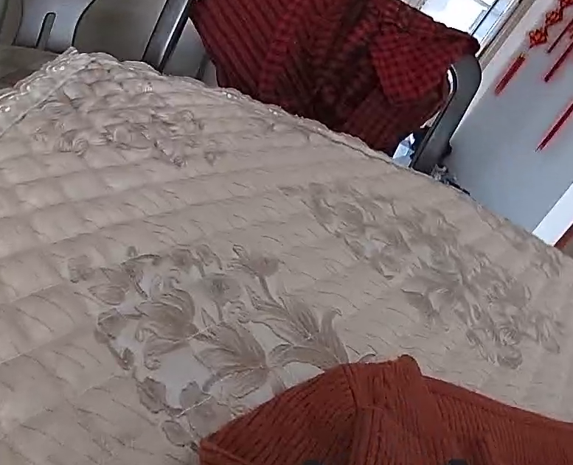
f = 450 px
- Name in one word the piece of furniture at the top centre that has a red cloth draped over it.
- Chair
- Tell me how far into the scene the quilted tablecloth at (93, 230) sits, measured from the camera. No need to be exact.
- 23 cm
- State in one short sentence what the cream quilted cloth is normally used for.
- It is used to cover and protect a surface such as a table.
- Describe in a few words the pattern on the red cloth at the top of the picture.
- Dark checks
